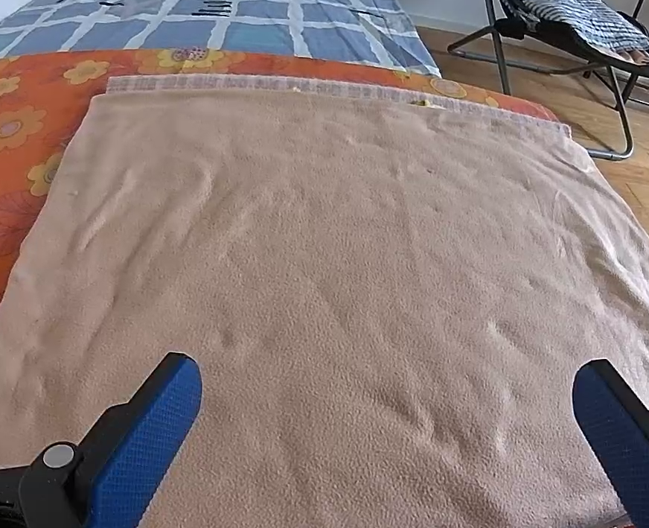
Determine the additional camera distance of the point at x=237, y=314 over the point at x=613, y=465. (Unit: centimetres) Roughly is fine.
25
Determine the additional camera distance of the blue checked sheet at x=231, y=5 over the point at x=149, y=96. (Unit: centimetres) Roughly is fine.
37
Determine the additional camera distance of the point at x=280, y=21 over the point at x=102, y=383. (Unit: centimetres) Roughly is fine.
55
What depth would a depth sensor at the camera report for the tan blanket at x=321, y=296? (Unit: centimetres) Roughly is fine.
35
